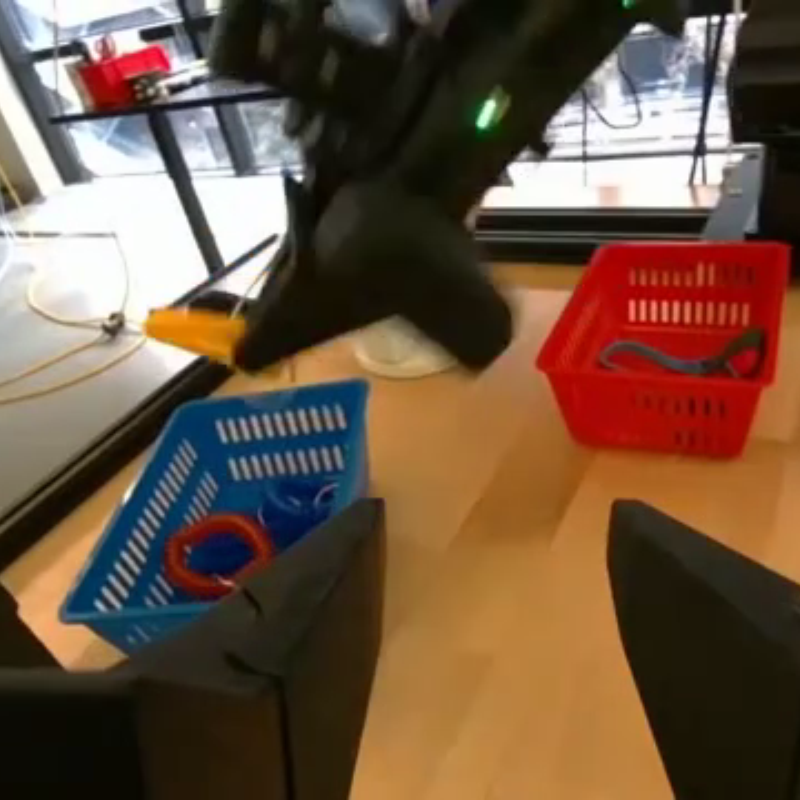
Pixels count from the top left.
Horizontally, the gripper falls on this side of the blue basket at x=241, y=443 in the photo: right
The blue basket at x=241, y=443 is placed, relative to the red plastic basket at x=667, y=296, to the left in this shot.
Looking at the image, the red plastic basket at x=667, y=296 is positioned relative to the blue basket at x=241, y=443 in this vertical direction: up.
